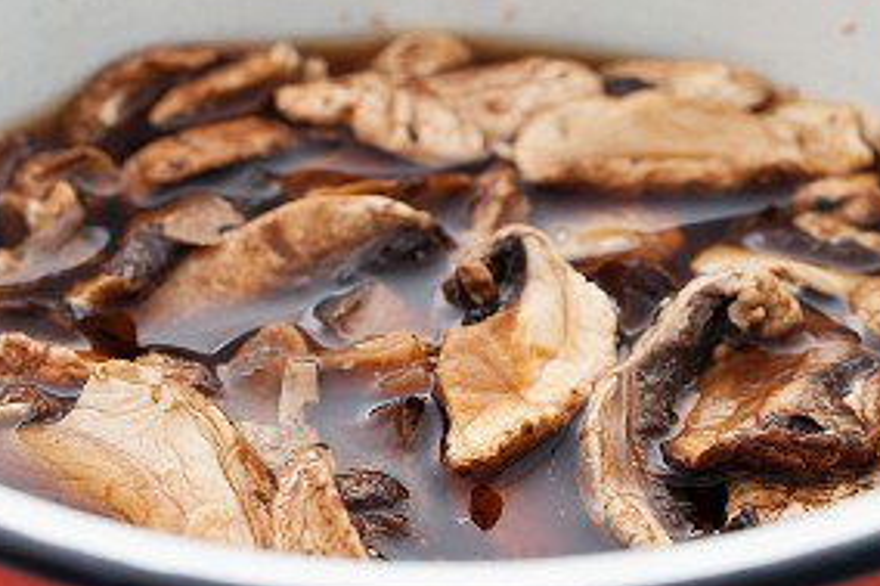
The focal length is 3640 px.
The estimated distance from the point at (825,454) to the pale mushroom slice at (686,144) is 79 mm.
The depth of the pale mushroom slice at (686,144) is 498 mm.
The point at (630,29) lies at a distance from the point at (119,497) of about 147 mm.
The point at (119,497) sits 413 mm from the camera.
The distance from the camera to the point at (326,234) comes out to 473 mm.
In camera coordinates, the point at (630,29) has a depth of 532 mm.
